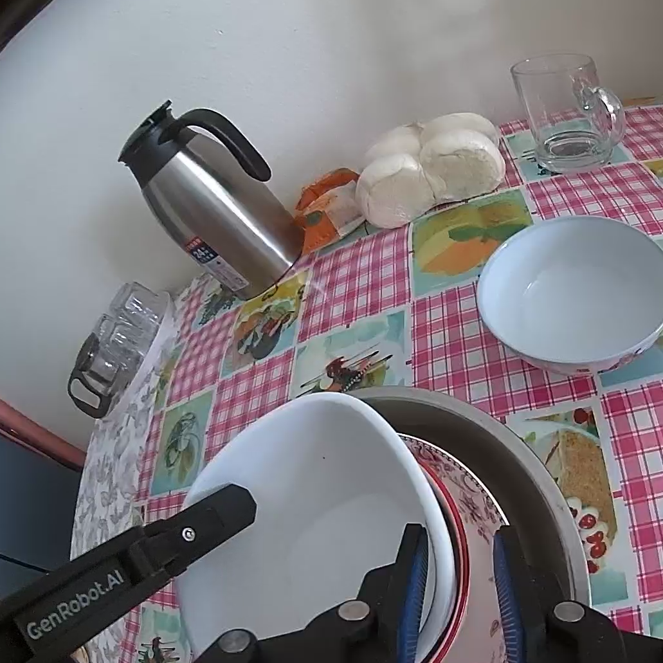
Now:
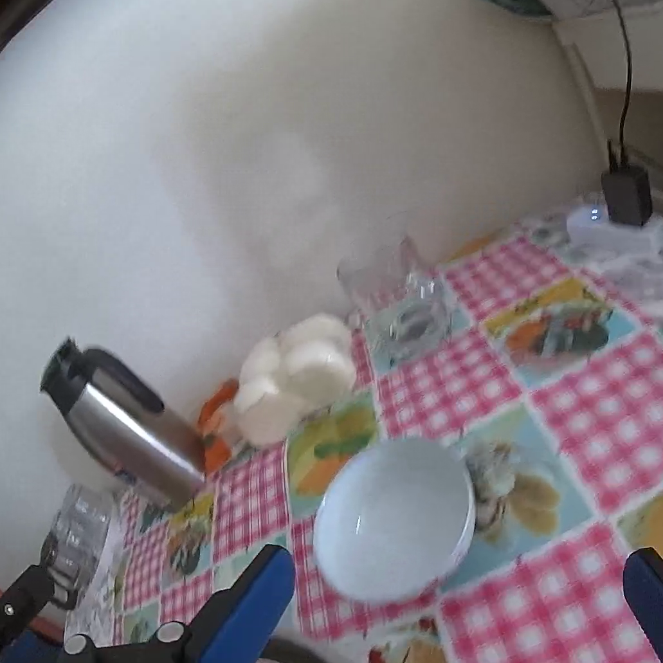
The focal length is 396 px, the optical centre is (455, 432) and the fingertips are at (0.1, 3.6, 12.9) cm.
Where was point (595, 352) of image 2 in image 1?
out of view
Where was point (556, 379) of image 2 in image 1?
out of view
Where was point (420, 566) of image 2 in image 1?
[601, 344]
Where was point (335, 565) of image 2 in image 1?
[498, 320]
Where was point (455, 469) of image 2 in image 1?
[658, 254]
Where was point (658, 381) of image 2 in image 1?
out of view
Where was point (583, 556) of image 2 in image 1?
out of view
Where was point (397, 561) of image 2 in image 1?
[573, 331]
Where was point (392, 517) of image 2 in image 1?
[571, 288]
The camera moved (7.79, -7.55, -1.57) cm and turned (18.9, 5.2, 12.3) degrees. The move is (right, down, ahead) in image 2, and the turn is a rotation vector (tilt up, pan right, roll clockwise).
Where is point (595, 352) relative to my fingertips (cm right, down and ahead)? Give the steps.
In image 1: out of view, so can't triangulate
Depth ≈ 31.1 cm
Right of the camera ≈ 11.7 cm
Down from the camera ≈ -6.6 cm
From the fingertips = (right, down, depth) − fingertips = (11.7, -6.6, 31.1) − (0.1, 3.6, 12.9) = (11.6, -10.2, 18.2) cm
Between the fingers? no
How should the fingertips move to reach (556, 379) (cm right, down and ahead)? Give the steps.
In image 1: out of view, so can't triangulate
Depth ≈ 31.2 cm
Right of the camera ≈ 8.2 cm
Down from the camera ≈ -4.3 cm
From the fingertips = (right, down, depth) − fingertips = (8.2, -4.3, 31.2) − (0.1, 3.6, 12.9) = (8.1, -7.9, 18.3) cm
Between the fingers? no
